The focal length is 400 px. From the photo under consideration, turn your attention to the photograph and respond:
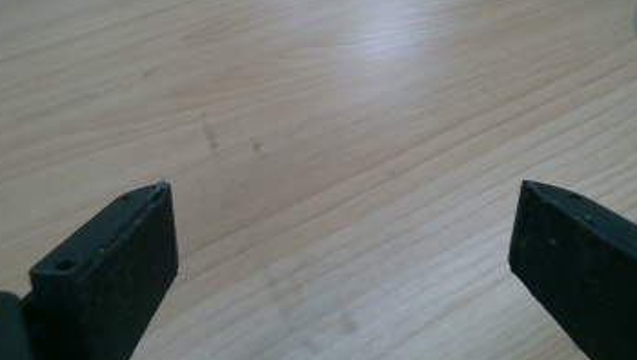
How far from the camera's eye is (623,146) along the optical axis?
0.645 feet

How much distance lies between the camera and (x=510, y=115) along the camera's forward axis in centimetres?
21.1

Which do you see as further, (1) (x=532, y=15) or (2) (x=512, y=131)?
(1) (x=532, y=15)

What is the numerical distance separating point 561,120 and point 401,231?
10.9 cm

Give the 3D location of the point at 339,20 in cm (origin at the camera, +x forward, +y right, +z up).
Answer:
(26.8, 1.4, 10.9)

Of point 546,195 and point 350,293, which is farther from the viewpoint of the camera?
point 350,293

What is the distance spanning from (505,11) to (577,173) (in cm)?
13.4

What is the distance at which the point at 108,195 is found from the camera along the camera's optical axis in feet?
0.623

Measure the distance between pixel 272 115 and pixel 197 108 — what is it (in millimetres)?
45

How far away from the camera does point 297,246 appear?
0.171 metres

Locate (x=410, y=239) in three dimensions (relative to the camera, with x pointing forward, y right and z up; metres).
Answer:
(0.171, 0.039, -0.025)

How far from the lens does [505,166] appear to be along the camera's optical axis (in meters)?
0.192

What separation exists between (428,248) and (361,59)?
5.09 inches

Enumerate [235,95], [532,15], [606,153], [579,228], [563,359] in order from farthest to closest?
[532,15], [235,95], [606,153], [563,359], [579,228]

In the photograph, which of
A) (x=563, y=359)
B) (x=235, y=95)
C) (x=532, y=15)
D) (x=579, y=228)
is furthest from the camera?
(x=532, y=15)

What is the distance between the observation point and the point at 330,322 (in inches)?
5.96

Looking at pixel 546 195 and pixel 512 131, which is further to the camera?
pixel 512 131

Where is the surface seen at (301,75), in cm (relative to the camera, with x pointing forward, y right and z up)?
(23.7, -1.1, 6.3)

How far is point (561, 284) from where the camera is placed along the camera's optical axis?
83mm

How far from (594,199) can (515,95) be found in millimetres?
69

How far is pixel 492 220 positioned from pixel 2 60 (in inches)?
12.64

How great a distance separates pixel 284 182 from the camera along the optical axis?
191 mm

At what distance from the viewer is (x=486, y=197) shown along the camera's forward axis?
0.182 metres
